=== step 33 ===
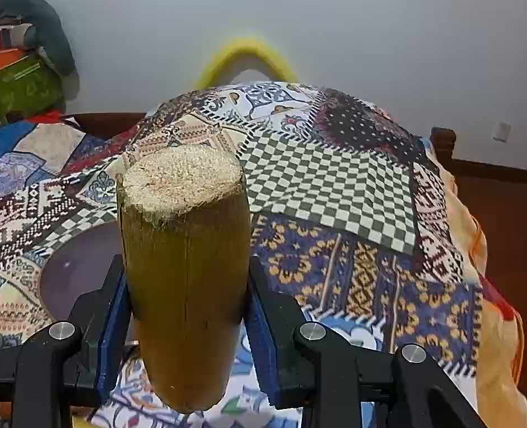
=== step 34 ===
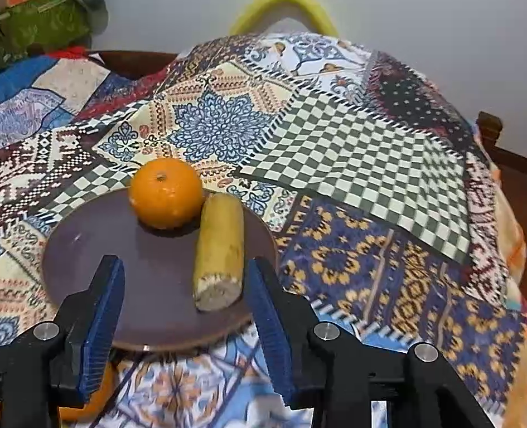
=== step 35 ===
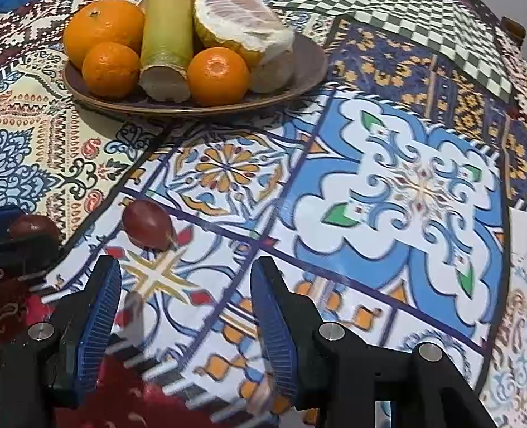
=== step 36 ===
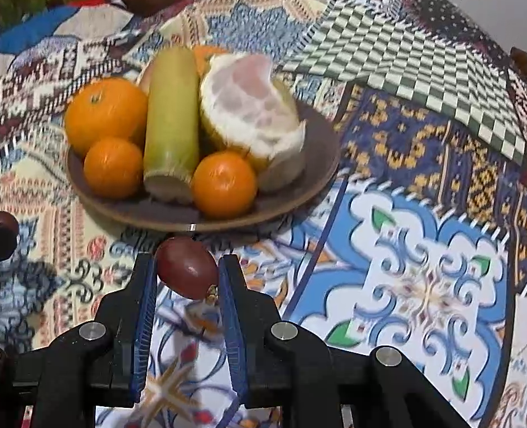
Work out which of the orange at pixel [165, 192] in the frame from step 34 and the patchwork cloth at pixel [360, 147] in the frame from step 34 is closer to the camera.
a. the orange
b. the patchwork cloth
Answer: a. the orange
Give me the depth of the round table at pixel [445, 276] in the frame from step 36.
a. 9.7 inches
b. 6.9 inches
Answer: b. 6.9 inches
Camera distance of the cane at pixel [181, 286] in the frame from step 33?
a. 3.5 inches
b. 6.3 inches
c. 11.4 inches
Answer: a. 3.5 inches
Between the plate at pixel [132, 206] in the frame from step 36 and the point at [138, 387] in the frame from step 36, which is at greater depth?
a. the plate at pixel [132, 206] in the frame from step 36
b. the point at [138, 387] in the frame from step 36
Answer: a. the plate at pixel [132, 206] in the frame from step 36
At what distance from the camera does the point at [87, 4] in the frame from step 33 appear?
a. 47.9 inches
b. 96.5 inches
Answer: a. 47.9 inches
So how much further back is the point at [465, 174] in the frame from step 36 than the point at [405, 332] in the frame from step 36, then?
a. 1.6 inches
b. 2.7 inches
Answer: b. 2.7 inches
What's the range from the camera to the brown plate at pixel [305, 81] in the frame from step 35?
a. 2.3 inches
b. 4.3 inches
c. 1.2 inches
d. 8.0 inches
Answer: d. 8.0 inches
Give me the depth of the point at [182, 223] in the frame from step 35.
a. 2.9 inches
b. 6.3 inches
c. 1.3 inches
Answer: b. 6.3 inches
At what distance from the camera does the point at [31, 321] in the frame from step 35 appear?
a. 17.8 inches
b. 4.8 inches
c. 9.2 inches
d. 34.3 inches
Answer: b. 4.8 inches
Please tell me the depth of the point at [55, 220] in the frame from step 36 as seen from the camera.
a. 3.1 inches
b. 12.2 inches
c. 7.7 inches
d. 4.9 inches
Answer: c. 7.7 inches
